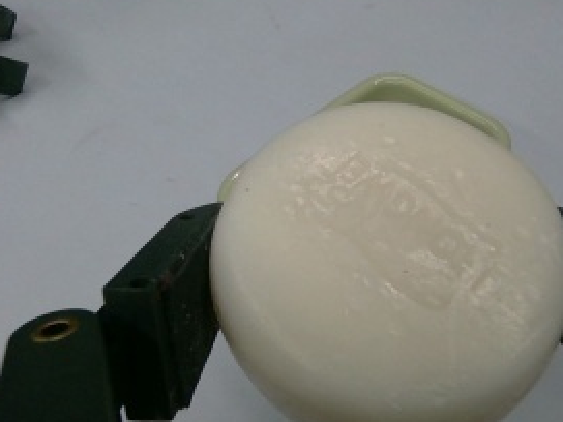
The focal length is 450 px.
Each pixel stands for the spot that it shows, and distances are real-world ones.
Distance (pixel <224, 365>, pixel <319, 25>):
24.9 cm.
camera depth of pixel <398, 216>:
7.3 cm.
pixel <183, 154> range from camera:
26.5 cm.
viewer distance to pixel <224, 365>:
18.4 cm.
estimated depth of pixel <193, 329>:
8.0 cm.
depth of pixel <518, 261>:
6.8 cm.
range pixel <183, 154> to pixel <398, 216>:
20.8 cm.
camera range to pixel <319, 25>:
32.8 cm.
